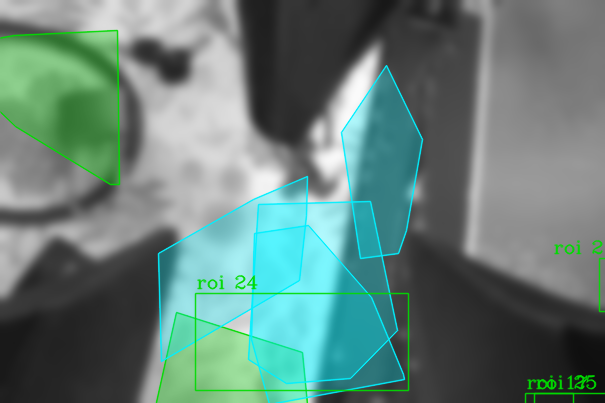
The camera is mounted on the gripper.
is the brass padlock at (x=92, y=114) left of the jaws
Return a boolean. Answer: True
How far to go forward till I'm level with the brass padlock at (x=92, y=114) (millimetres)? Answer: 178 millimeters
